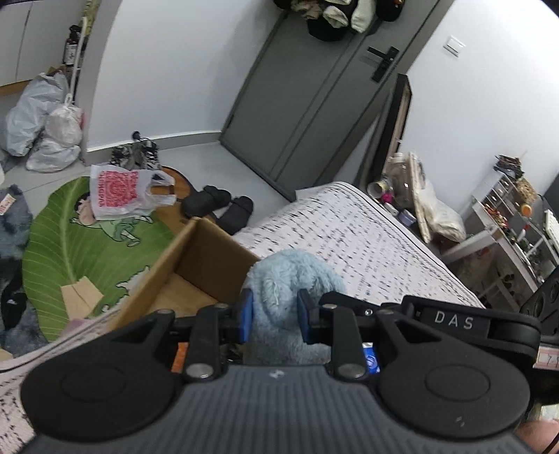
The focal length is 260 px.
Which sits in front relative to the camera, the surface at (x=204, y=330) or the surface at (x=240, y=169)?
the surface at (x=204, y=330)

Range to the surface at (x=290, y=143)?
around 55.6 inches

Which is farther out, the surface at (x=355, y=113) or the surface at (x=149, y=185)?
the surface at (x=355, y=113)

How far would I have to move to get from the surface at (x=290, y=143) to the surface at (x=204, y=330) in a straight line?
around 56.7 inches

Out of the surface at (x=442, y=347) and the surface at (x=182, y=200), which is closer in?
the surface at (x=442, y=347)

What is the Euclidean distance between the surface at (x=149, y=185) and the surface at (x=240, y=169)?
around 27.3 inches

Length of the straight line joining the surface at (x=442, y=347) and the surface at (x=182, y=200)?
around 42.1 inches

